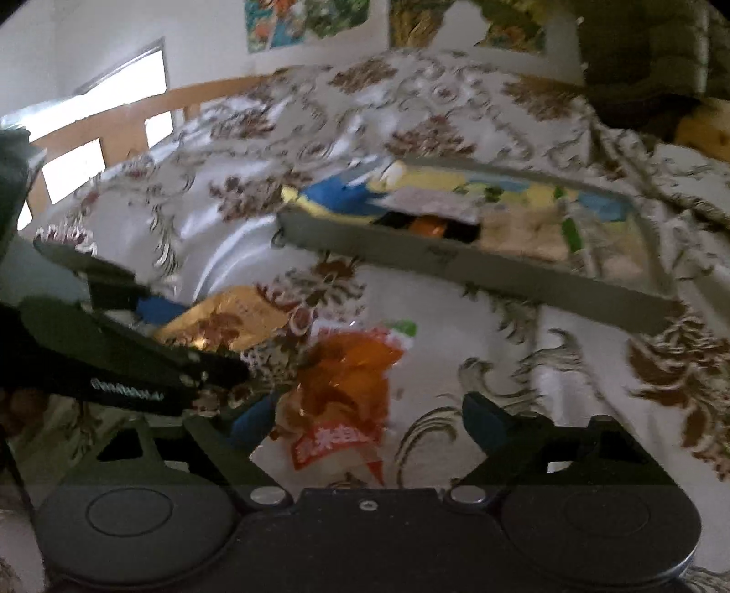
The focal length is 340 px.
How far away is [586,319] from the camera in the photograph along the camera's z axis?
0.213m

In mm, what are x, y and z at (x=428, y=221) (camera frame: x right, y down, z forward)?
(52, -82, 289)

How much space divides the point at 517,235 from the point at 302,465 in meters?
0.223

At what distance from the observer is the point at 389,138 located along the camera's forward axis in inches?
21.72

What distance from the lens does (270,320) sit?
0.720 ft

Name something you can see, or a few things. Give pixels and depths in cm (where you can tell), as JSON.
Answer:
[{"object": "orange packet", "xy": [346, 392]}, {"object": "gold pouch", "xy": [224, 319], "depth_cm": 21.3}]

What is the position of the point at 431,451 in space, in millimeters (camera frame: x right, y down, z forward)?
(32, 70, 164)

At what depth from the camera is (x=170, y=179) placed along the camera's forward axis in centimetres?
37.5

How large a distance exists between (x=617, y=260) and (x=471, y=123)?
0.466 metres

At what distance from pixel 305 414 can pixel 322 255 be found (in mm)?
173

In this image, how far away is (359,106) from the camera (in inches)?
22.83

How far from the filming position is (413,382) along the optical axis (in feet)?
0.659

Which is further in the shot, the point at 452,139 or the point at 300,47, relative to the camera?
the point at 300,47

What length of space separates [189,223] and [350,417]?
0.278m

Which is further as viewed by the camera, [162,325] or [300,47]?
[300,47]

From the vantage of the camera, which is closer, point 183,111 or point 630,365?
point 630,365

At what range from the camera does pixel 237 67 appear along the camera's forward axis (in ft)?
3.371

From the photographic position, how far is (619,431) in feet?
0.224
